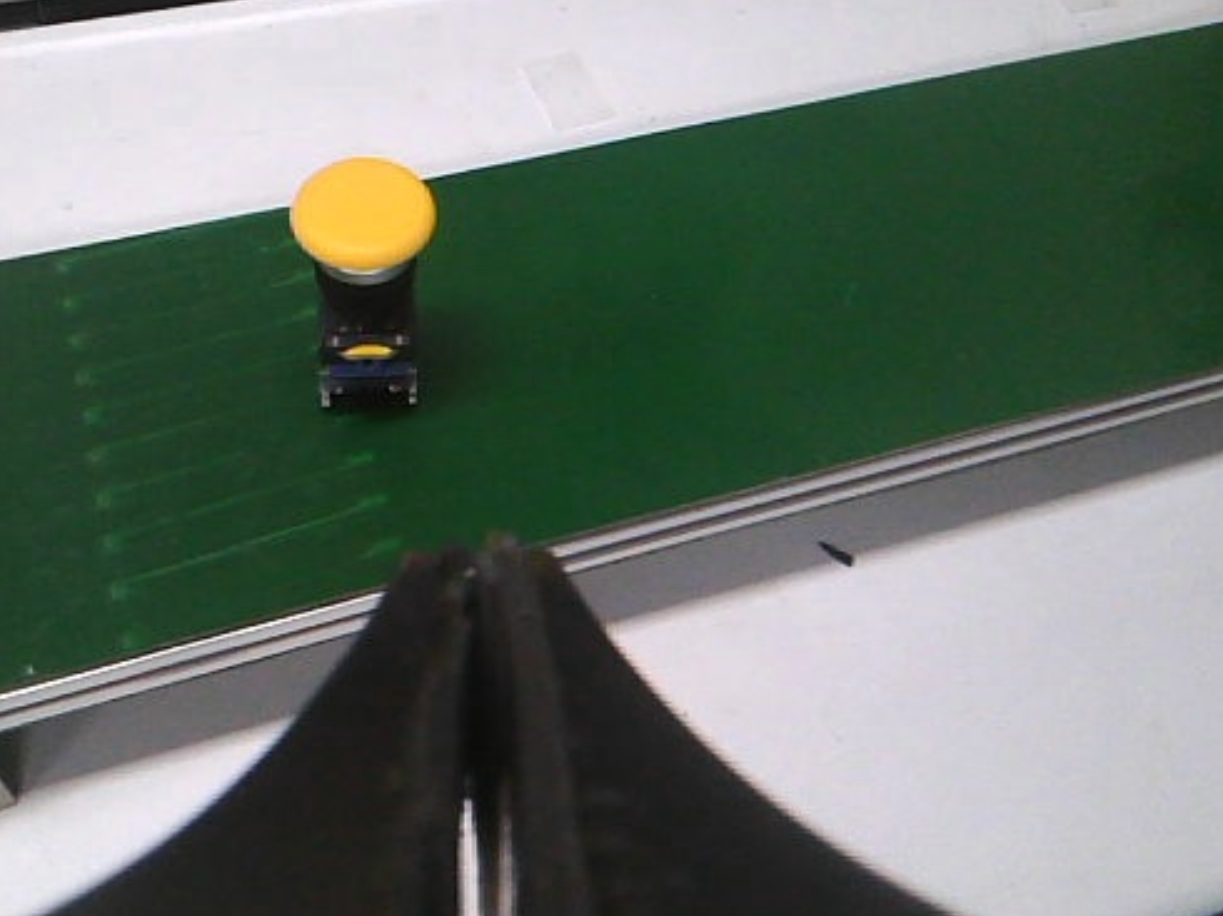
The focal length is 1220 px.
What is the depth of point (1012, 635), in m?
0.42
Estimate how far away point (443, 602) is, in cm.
10.5
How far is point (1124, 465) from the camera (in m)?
0.46
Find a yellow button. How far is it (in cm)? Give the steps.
Location: (363, 218)
Edges: (290, 214), (435, 214)
Span in the image = 435 − 290 = 145 px
Real span ≈ 3.7 cm
Depth = focal length × real span ÷ span in the image = 1220 × 3.7 ÷ 145 = 31.1 cm
